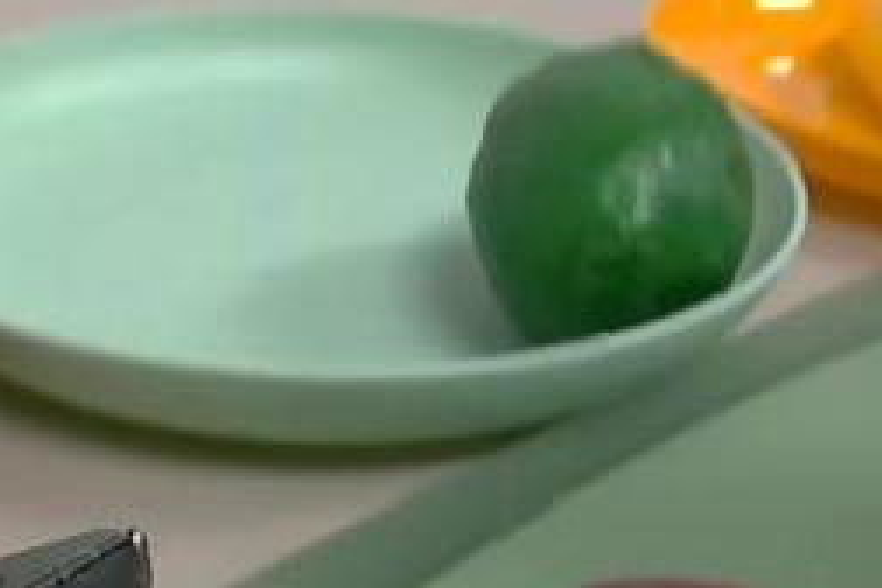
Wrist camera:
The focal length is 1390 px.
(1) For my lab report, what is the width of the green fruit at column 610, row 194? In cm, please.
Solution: 5.1 centimetres or so.
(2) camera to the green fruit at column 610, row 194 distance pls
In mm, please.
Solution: Close to 235 millimetres.
